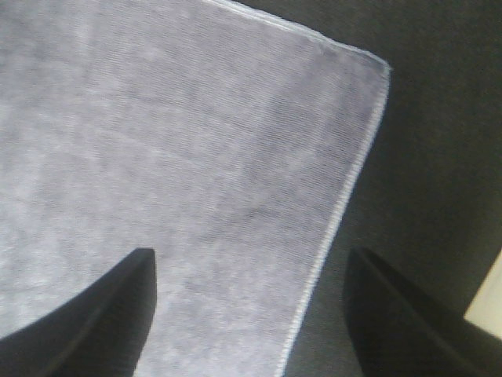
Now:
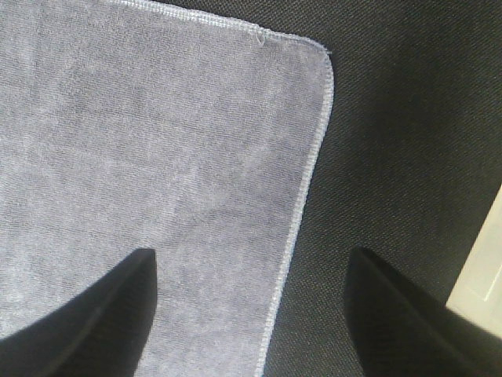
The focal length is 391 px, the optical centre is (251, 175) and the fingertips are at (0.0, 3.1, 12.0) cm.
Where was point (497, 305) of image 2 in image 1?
out of view
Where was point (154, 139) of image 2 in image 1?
[203, 133]
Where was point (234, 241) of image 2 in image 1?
[269, 241]
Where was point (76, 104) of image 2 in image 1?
[128, 89]
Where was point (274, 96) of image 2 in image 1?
[326, 104]
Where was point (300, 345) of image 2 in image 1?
[321, 348]
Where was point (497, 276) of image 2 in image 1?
out of view
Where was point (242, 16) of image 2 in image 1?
[305, 22]
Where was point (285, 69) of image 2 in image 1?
[340, 79]
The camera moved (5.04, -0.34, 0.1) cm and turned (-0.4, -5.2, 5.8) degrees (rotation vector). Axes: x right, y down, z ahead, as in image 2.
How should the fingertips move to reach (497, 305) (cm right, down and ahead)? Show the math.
Same point in image 1: out of view, so can't triangulate
Estimated depth ≈ 21.7 cm
Right of the camera ≈ 13.5 cm
Down from the camera ≈ 7.2 cm
Offset = (right, down, depth) − fingertips = (13.5, 7.2, 21.7) − (0.0, 3.1, 12.0) = (13.5, 4.1, 9.7) cm
Between the fingers? no
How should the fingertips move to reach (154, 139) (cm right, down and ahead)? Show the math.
Same point in image 1: (203, 133)
Lens distortion: small
Without the rotation = (203, 133) rotated by (0.4, 5.2, -5.8) degrees = (235, 134)
Shift in x = 235 − 154 = 81 px
Pixels from centre = 235 − 251 = -16 px
Depth = (focal length × move right − pixels from centre × move ahead) ÷ shift = (391 × 5.04 − (-16) × 0.1) ÷ 81 = (1970.64 − (-1.6)) ÷ 81 = 1972.24 ÷ 81 = 24.3 cm
Right of the camera = (x − centre x) × depth ÷ focal length = (154 − 251) × 24.3 ÷ 391 = -6.0 cm
Down from the camera = (y − centre y) × depth ÷ focal length = (139 − 175) × 24.3 ÷ 391 = -2.2 cm
Offset = (right, down, depth) − fingertips = (-6.0, -2.2, 24.3) − (0.0, 3.1, 12.0) = (-6.0, -5.3, 12.3) cm
Between the fingers? no
